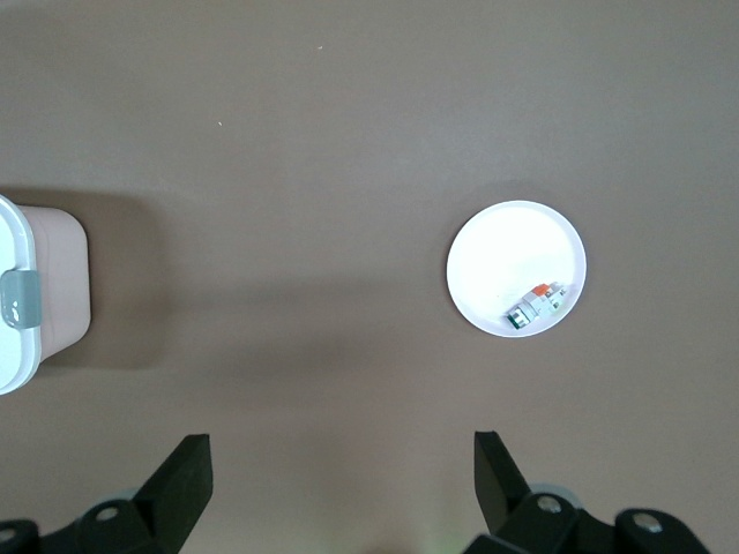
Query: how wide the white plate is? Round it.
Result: Around 18 centimetres.
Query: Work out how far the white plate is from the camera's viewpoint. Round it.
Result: Around 60 centimetres.
